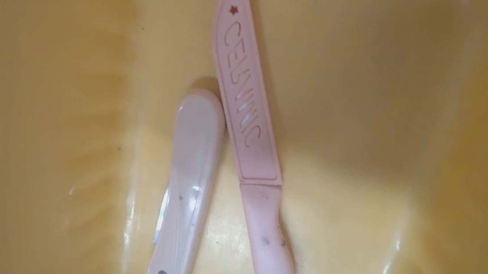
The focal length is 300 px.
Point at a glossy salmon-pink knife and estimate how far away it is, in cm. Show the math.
Position in the image: (237, 52)
Endpoints: (238, 171), (278, 163)
Size in the image = sqrt((278 - 238)^2 + (171 - 163)^2) = 41 px
Real size: about 1.9 cm
Distance from the camera = focal length * real size / size in the image = 300 * 1.9 / 41 = 13.9 cm
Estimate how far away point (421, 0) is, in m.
0.117
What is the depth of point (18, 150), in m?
0.097
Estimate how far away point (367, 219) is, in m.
0.139
